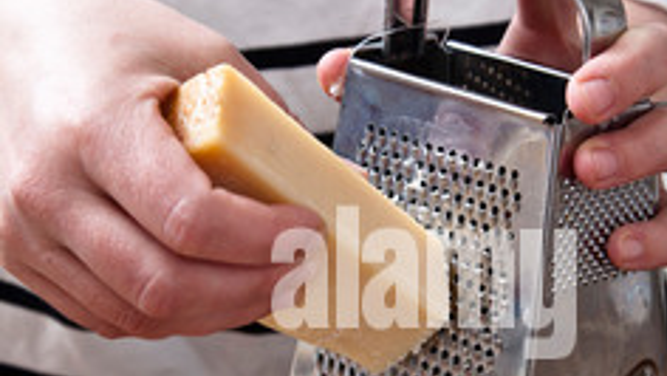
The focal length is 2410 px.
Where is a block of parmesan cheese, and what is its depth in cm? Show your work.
Position in the image: (357, 219)
Opposite edges: (196, 77), (422, 343)
Size in pixels = sqrt((422 - 196)^2 + (343 - 77)^2) = 349 px
True size: about 10.1 cm
Distance from the camera = focal length * true size / size in pixels = 2410 * 10.1 / 349 = 69.7 cm
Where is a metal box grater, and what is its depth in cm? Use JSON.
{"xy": [518, 354], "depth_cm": 71.7}
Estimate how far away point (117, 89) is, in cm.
66.9
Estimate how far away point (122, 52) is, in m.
0.685
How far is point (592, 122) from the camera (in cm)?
69.9
